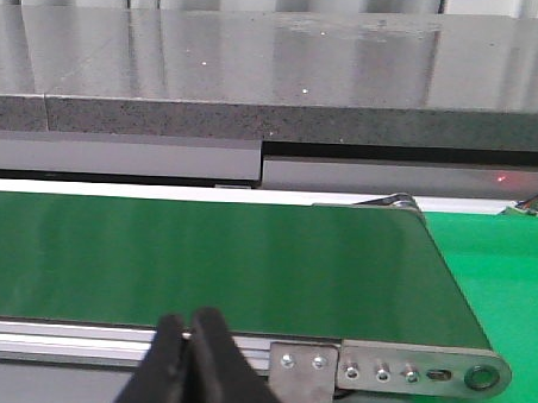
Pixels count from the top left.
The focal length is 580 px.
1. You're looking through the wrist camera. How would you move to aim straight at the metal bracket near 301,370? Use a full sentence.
Before approaching the metal bracket near 301,370, the arm must first move 0.057 metres right and 0.119 metres down.
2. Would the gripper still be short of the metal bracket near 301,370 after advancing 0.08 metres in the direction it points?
yes
